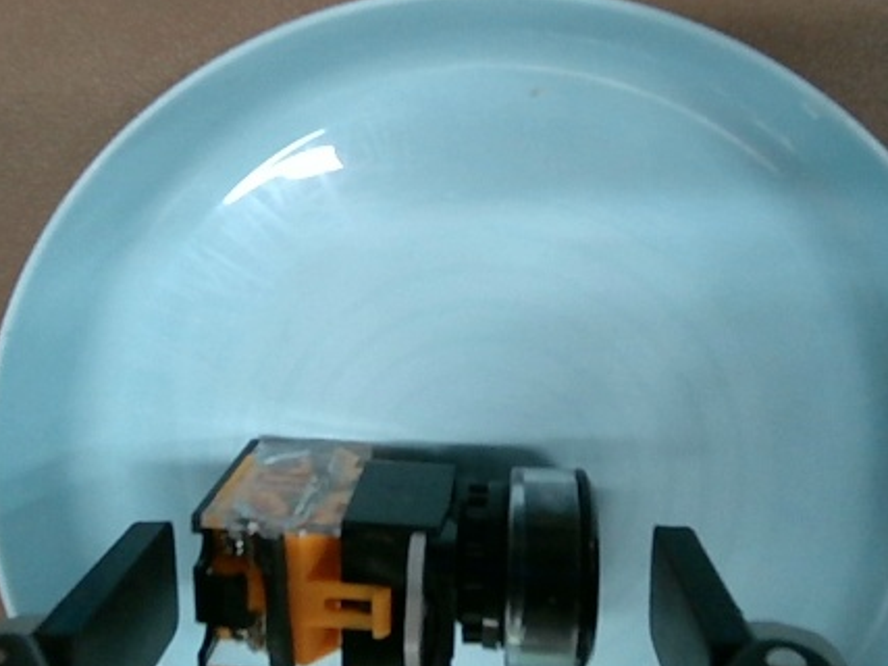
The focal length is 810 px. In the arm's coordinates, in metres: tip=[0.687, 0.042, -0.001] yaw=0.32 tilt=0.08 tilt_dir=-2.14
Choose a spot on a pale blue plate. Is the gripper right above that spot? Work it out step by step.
Pale blue plate: pixel (624, 236)
Where the gripper would land: (413, 569)
Gap right in the picture ≈ 0.042 m
Gap up in the picture ≈ 0.068 m
Picture right, in the arm's axes = (cos(yaw), sin(yaw)) = (cos(0.32), sin(0.32)) = (0.949, 0.315)
Picture up, in the arm's axes = (-sin(yaw), cos(yaw)) = (-0.315, 0.949)
Move = gap right · picture right + gap up · picture up = 0.042 · (0.949, 0.315) + 0.068 · (-0.315, 0.949) = (0.018, 0.078) m
New position = tip + move = (0.687, 0.042) + (0.018, 0.078) = (0.705, 0.120) m
Length of the move = √(0.018² + 0.078²) = 0.080 m
Lined up (within 0.02 m)? 0.080 ≥ 0.02, so no
